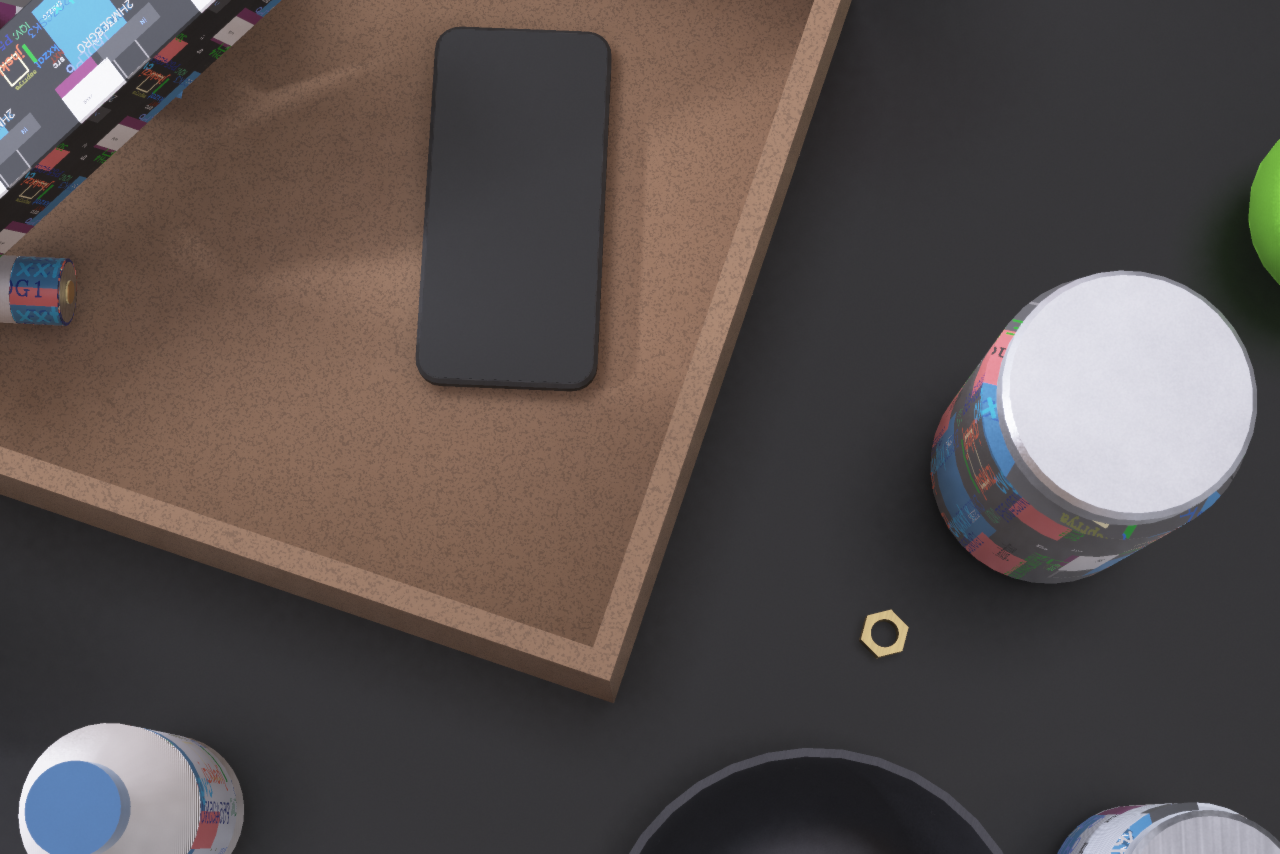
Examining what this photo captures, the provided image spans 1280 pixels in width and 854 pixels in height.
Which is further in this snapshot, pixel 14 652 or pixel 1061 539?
pixel 14 652

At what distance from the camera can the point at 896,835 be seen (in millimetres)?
762

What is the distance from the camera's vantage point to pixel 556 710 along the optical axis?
790 millimetres

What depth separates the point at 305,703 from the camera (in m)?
0.79

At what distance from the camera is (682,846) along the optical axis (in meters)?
0.75

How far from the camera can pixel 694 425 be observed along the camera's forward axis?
68.9 cm

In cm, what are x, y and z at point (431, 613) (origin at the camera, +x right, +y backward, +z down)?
(-6.7, -67.7, 6.0)

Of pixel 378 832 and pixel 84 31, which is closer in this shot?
pixel 84 31

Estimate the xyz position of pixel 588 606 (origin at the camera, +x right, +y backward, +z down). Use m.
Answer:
(-0.020, -0.794, 0.068)

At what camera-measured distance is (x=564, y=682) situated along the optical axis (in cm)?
76.6

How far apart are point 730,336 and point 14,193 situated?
0.836 ft

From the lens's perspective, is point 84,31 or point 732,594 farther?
point 732,594

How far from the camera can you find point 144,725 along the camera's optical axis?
31.06 inches

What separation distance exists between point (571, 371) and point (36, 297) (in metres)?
0.20

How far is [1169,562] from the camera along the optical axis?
0.80 metres

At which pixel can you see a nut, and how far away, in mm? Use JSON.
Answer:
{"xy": [891, 620], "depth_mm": 788}

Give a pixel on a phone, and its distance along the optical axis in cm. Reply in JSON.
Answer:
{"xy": [514, 209], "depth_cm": 81.6}

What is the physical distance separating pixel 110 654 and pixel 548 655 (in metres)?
0.21

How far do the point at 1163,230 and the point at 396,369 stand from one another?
30.6 cm
